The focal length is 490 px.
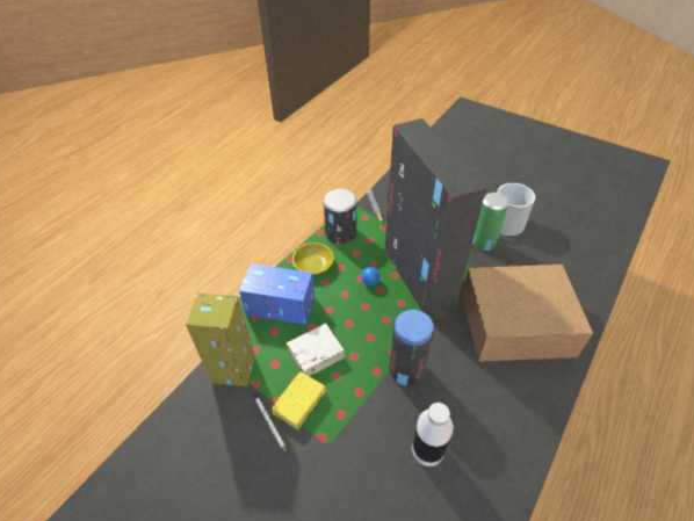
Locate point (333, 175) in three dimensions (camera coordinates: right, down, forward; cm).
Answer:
(-6.3, -39.6, 230.3)

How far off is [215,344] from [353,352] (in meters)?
0.28

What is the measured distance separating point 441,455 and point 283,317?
39.6 centimetres

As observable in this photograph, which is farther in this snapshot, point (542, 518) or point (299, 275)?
point (542, 518)

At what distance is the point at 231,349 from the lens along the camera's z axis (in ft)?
2.66

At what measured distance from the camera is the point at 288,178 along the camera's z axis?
229.6 centimetres

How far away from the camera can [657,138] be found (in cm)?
246.5

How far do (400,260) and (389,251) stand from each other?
0.198 feet

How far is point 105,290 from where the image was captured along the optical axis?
1.86 m

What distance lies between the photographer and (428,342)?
81.1cm

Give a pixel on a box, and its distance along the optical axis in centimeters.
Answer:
(431, 216), 84.1 centimeters

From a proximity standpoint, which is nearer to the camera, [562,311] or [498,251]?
[562,311]

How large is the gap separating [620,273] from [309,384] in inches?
28.12

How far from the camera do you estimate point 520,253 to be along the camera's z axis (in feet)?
3.67

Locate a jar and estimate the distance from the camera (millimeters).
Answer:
(411,347), 805 millimeters

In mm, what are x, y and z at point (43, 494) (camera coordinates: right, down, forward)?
(-853, 659, 1376)

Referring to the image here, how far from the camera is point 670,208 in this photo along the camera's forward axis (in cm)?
212.9

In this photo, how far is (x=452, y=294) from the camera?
95.1 cm

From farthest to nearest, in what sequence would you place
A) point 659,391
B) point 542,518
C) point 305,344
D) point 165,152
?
1. point 165,152
2. point 659,391
3. point 542,518
4. point 305,344
